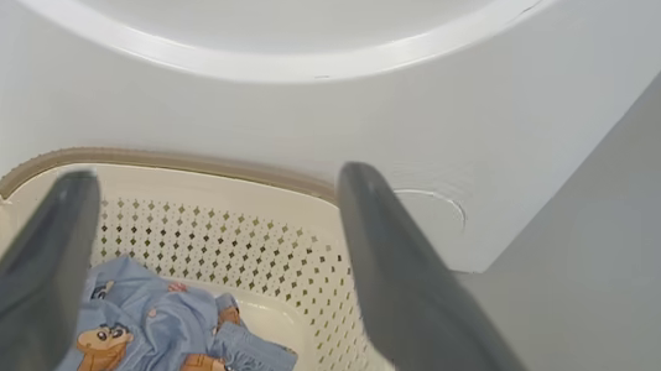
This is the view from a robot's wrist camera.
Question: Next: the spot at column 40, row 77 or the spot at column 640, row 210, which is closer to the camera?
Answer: Of the spot at column 640, row 210 and the spot at column 40, row 77, the one nearer the lens is the spot at column 40, row 77.

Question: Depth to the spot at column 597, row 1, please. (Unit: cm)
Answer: The z-distance from the camera to the spot at column 597, row 1 is 37.5 centimeters.

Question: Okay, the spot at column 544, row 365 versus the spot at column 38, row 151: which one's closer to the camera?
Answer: Measured from the camera, the closer of the spot at column 544, row 365 and the spot at column 38, row 151 is the spot at column 38, row 151.

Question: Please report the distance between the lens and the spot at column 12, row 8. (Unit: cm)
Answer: Relative to the camera, the spot at column 12, row 8 sits at a depth of 34.7 centimeters.

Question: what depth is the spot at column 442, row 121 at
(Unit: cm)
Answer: In this image, the depth of the spot at column 442, row 121 is roughly 45.3 centimeters.

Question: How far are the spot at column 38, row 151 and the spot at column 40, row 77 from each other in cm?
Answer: From the spot at column 38, row 151 to the spot at column 40, row 77 it is 8.4 centimeters.

